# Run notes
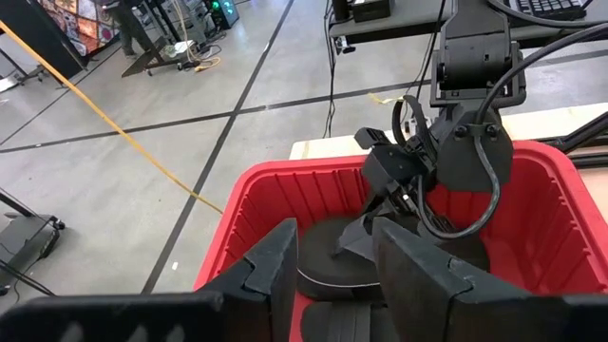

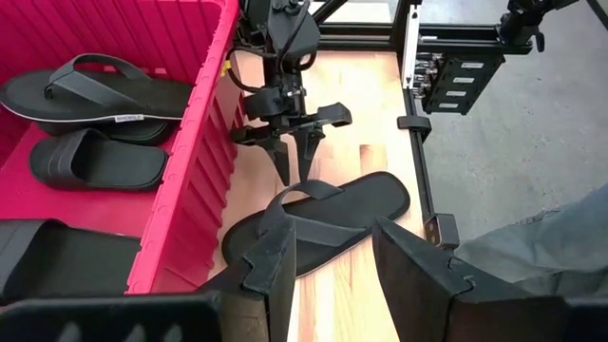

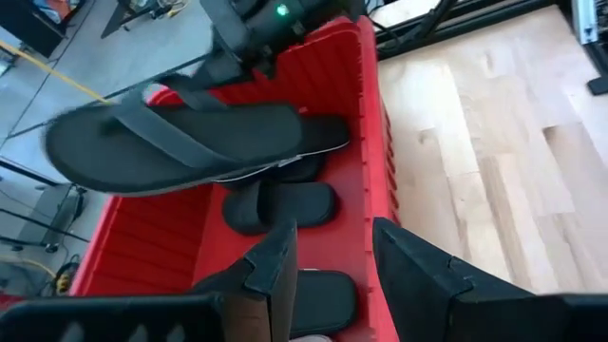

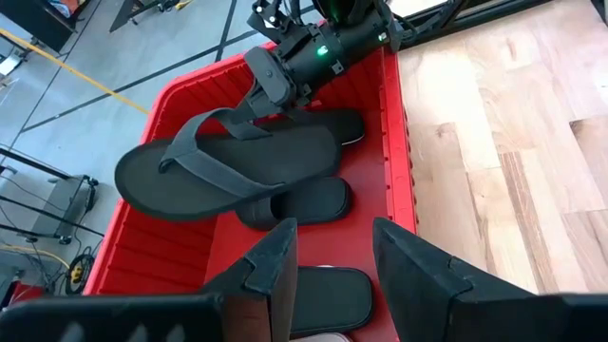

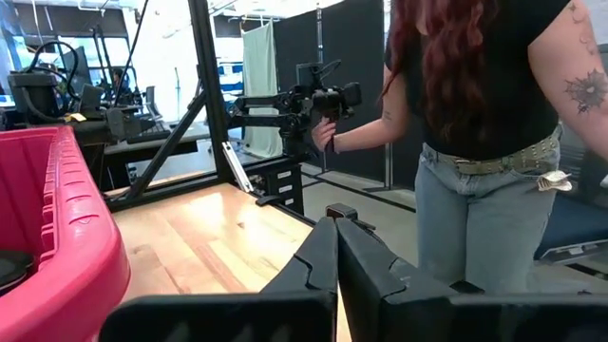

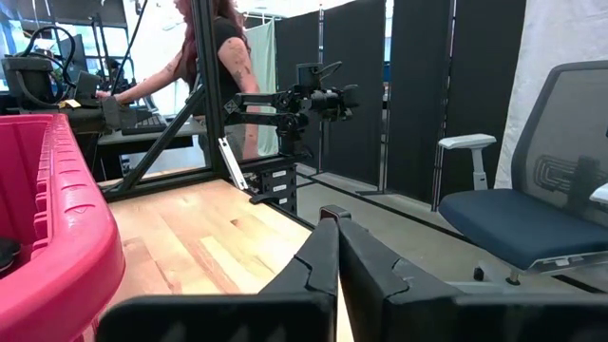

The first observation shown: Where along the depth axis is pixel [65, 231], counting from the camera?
2331 millimetres.
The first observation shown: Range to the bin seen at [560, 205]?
340 millimetres.
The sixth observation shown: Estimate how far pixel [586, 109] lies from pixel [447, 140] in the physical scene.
476 millimetres.
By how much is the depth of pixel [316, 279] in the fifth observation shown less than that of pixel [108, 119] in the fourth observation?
3096 millimetres.
